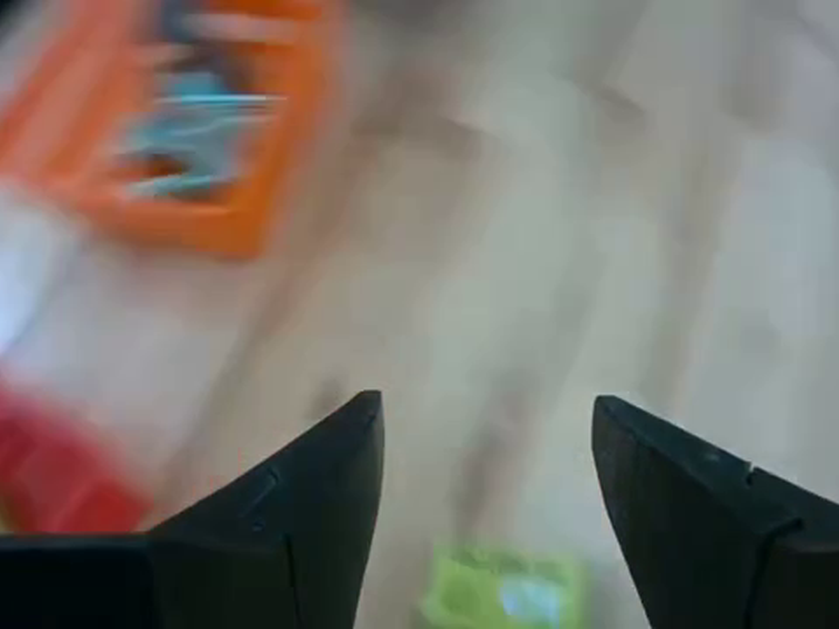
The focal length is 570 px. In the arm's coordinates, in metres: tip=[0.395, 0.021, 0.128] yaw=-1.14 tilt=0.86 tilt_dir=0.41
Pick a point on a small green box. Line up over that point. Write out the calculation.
Small green box: pixel (497, 587)
Where the gripper would land: (457, 530)
Offset right in the image ~ 0.015 m
Offset up in the image ~ -0.021 m
Image right, in the arm's axes = (cos(yaw), sin(yaw)) = (cos(-1.14), sin(-1.14)) = (0.418, -0.909)
Image up, in the arm's axes = (-sin(yaw), cos(yaw)) = (0.909, 0.418)
Move = offset right * image right + offset up * image up = 0.015 * (0.418, -0.909) + (-0.021) * (0.909, 0.418) = (-0.013, -0.022) m
Target = tip + move = (0.395, 0.021) + (-0.013, -0.022) = (0.382, -0.001) m
Distance to move = sqrt((-0.013)**2 + (-0.022)**2) = 0.026 m
Already lined up (within 0.02 m)? 0.026 >= 0.02, so no
